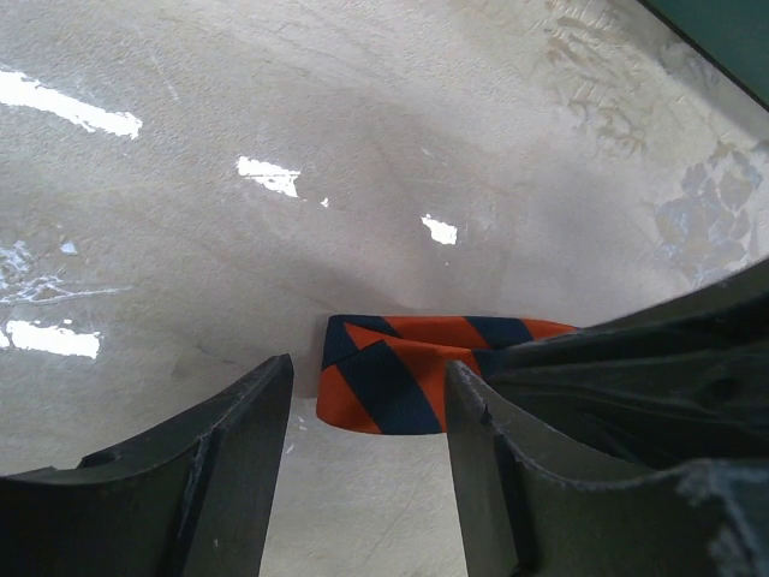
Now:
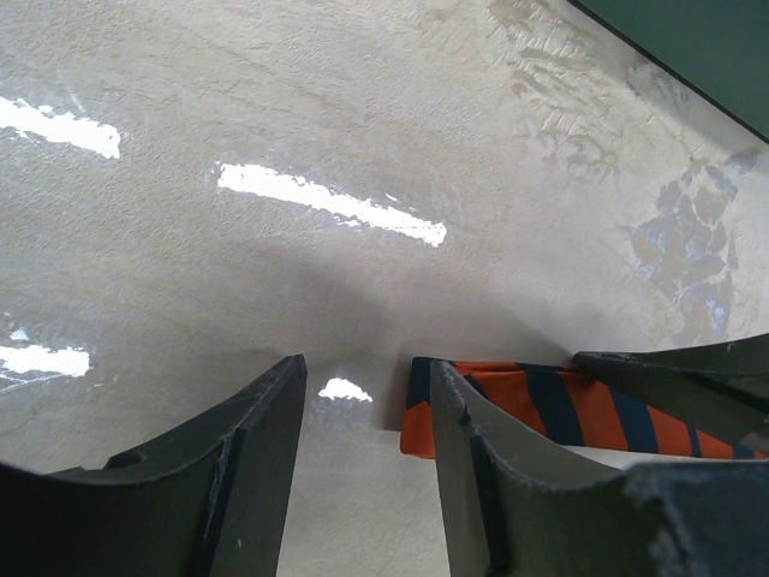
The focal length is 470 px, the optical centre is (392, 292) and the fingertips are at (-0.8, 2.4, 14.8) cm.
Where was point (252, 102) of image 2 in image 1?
[299, 44]
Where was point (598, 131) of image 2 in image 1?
[629, 106]
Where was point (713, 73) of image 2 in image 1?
[745, 54]
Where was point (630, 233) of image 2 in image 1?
[653, 211]
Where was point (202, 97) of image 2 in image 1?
[253, 35]
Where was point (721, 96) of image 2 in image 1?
[750, 81]
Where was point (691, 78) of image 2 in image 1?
[722, 61]
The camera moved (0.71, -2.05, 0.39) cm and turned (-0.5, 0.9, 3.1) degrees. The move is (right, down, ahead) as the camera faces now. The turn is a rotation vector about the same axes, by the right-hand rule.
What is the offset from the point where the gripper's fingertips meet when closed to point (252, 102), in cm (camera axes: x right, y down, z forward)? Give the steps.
In image 1: (299, 44)
Lens distortion: small
With the camera's turn undone = (299, 44) rotated by (0.5, -0.9, -3.1) degrees = (277, 44)
Shift in y = 44 - 102 = -58 px
Pixels from centre = 44 - 292 = -248 px
Depth = (focal length * move down - pixels from centre * move ahead) / shift = (470 * (-2.05) - (-248) * 0.39) / (-58) = (-963.5 - (-96.72)) / (-58) = -866.78 / (-58) = 14.9 cm
Right of the camera = (x - centre x) * depth / focal length = (252 - 392) * 14.9 / 470 = -4.4 cm
Down from the camera = (y - centre y) * depth / focal length = (102 - 292) * 14.9 / 470 = -6.0 cm
Offset = (right, down, depth) - fingertips = (-4.4, -6.0, 14.9) - (-0.8, 2.4, 14.8) = (-3.6, -8.4, 0.1) cm
If I closed now, would that point be between the fingertips? no
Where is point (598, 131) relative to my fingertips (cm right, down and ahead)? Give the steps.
In image 1: (629, 106)
Lens distortion: small
With the camera's turn undone = (629, 106) rotated by (0.5, -0.9, -3.1) degrees = (610, 90)
Shift in y = 90 - 131 = -41 px
Pixels from centre = 90 - 292 = -202 px
Depth = (focal length * move down - pixels from centre * move ahead) / shift = (470 * (-2.05) - (-202) * 0.39) / (-41) = (-963.5 - (-78.78)) / (-41) = -884.72 / (-41) = 21.6 cm
Right of the camera ~ 9.6 cm
Down from the camera ~ -7.5 cm
Offset = (right, down, depth) - fingertips = (9.6, -7.5, 21.6) - (-0.8, 2.4, 14.8) = (10.4, -9.9, 6.8) cm
If I closed now, would that point be between the fingertips? no
